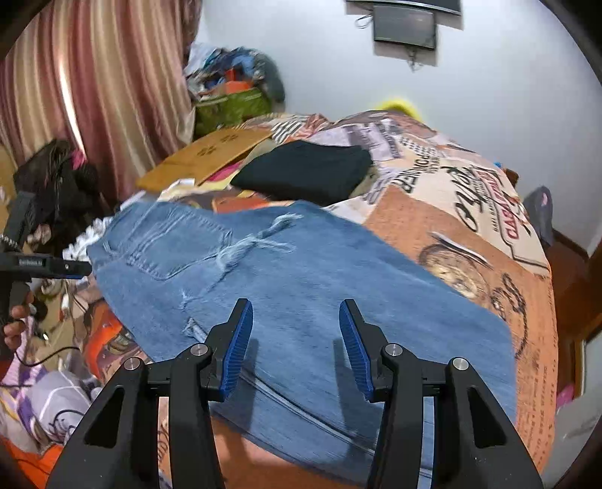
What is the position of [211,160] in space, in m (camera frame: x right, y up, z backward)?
(-0.284, 0.302, -0.722)

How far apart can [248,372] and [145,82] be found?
1.913 metres

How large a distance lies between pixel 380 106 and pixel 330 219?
150.1 cm

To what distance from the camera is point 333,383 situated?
0.406ft

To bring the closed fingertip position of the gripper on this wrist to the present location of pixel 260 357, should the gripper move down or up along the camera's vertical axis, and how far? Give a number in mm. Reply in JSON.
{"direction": "down", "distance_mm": 35}

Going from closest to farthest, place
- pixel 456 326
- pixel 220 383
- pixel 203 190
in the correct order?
pixel 220 383, pixel 456 326, pixel 203 190

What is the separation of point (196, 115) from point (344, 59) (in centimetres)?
118.7

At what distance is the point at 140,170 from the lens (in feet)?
4.299

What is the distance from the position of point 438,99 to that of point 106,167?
219.9 centimetres

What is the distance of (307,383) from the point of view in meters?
0.125

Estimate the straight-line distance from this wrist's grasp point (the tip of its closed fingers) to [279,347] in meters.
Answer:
0.036

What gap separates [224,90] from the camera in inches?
50.70

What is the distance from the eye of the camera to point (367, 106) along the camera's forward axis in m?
1.339

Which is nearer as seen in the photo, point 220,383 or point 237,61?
point 220,383

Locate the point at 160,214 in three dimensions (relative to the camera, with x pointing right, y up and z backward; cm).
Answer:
(-20.9, 5.4, -31.7)

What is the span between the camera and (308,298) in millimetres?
177

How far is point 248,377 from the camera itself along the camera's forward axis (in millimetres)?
129

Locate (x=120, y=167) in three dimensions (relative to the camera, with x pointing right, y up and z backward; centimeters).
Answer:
(-117.4, 54.9, -117.2)

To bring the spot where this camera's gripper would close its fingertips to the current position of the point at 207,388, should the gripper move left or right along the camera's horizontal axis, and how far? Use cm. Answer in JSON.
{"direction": "left", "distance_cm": 2.8}

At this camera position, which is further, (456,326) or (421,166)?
(421,166)

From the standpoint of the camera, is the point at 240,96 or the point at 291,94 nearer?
the point at 240,96

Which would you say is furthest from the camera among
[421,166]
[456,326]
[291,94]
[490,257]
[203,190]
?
[291,94]

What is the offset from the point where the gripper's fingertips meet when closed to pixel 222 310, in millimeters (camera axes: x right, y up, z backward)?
(-58, -12, -45)

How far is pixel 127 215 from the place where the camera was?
33.0 centimetres

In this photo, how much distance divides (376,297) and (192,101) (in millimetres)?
1949

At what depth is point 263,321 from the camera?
0.535ft

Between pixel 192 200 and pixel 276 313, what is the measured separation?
1.056ft
